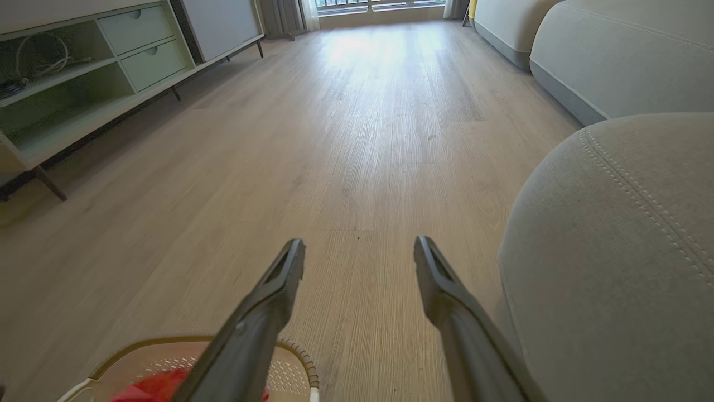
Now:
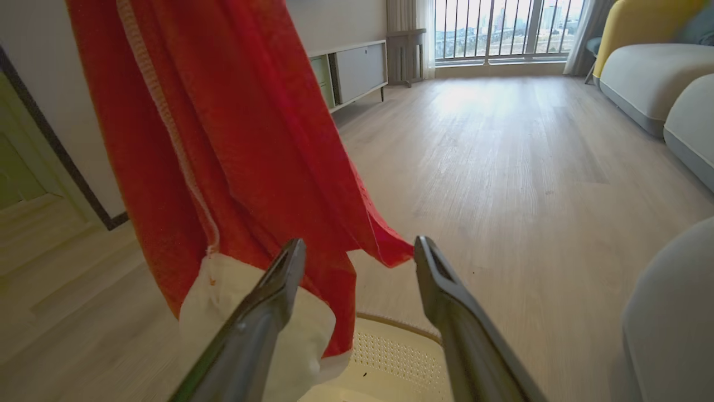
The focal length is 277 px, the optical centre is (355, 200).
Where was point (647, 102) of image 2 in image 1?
[514, 35]
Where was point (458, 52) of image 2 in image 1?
[340, 0]
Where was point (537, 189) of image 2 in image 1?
[420, 135]
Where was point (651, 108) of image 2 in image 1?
[517, 40]
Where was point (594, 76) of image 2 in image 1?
[470, 17]
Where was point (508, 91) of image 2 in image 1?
[393, 38]
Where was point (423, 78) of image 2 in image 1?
[307, 29]
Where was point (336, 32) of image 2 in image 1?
out of view
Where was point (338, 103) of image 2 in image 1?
[199, 61]
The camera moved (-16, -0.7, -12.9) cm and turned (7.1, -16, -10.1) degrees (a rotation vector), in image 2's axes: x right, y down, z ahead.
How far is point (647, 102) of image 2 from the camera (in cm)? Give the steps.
Match in image 1: (514, 35)
Lens distortion: too large to triangulate
Depth by eye ≈ 132.8 cm
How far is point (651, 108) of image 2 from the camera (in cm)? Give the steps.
Match in image 1: (517, 40)
Lens distortion: too large to triangulate
Depth by eye ≈ 129.3 cm
